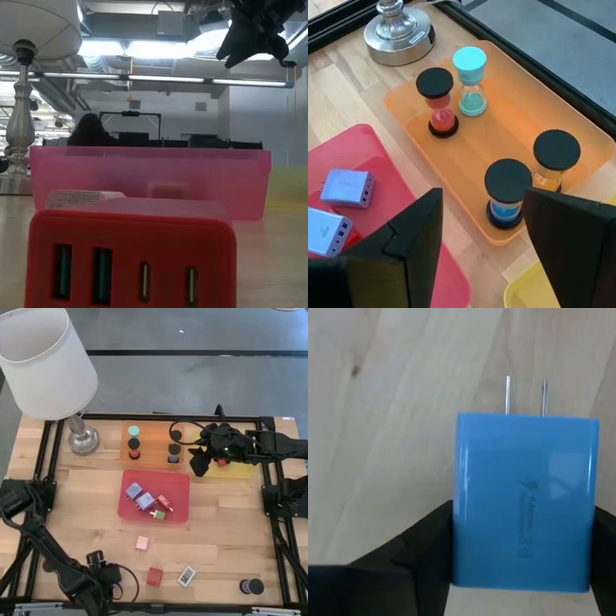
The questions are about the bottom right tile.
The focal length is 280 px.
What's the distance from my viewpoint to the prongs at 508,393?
0.113 m

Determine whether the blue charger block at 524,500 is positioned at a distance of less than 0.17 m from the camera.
yes

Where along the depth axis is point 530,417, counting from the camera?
0.084 m

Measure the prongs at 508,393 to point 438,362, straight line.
0.032 m

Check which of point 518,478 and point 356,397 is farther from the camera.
point 356,397

